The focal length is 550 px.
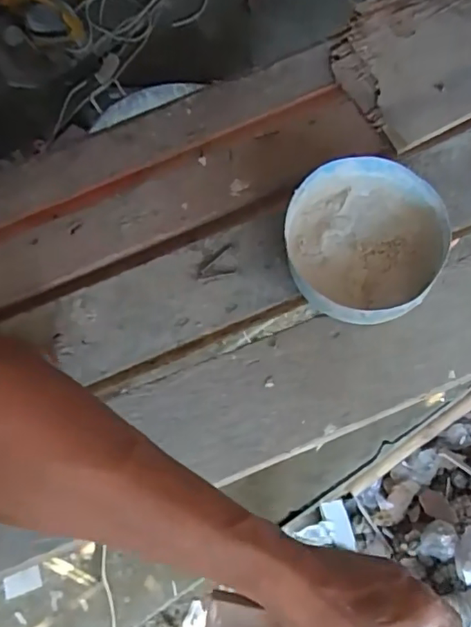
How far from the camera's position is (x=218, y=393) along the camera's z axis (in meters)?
0.54

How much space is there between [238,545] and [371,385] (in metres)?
0.29

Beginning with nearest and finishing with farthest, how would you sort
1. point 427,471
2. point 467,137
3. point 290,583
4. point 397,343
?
point 290,583
point 397,343
point 467,137
point 427,471

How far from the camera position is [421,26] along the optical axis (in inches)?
26.21

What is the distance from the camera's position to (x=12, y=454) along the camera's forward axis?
268 millimetres

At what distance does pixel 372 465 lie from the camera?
2308mm

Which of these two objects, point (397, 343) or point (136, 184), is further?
point (136, 184)

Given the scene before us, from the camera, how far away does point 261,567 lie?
271 mm

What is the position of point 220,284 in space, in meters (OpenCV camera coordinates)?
(-0.014, -0.028, 0.589)

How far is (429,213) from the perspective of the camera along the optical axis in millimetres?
555

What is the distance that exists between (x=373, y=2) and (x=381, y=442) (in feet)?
6.39

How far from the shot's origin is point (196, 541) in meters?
0.28

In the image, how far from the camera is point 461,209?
0.59 m

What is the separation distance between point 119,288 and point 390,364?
0.29m

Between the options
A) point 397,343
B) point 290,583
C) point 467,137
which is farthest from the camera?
point 467,137

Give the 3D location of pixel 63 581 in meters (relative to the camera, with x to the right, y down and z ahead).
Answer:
(-0.722, 1.139, 2.317)

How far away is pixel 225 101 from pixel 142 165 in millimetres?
125

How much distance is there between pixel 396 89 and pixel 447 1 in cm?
14.8

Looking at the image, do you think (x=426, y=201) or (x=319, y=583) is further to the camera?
(x=426, y=201)

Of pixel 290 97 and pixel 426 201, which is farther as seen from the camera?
pixel 290 97

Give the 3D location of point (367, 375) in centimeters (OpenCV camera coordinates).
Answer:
(13.2, 6.2, 52.9)

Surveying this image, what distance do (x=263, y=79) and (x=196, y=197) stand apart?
174 millimetres

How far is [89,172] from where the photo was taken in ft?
2.17
